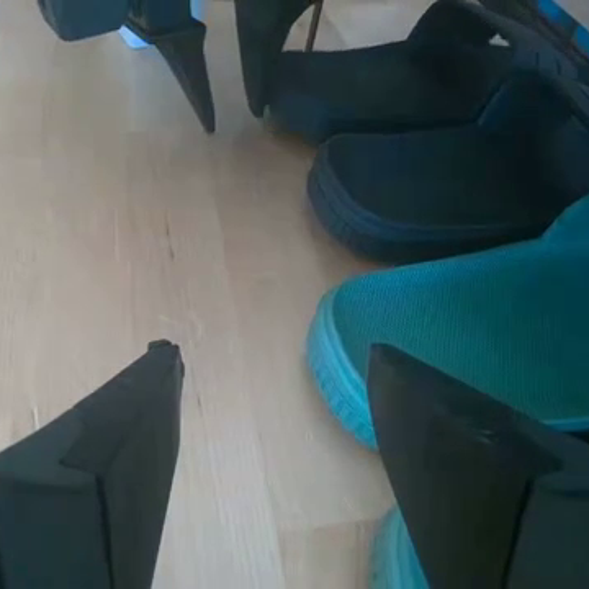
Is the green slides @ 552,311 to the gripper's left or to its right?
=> Right, judging by the image.
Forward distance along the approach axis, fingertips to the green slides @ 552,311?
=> 11.4 cm along the approach axis.
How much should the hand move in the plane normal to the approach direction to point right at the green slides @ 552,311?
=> Go 13.2 cm to the right and 3.2 cm down.
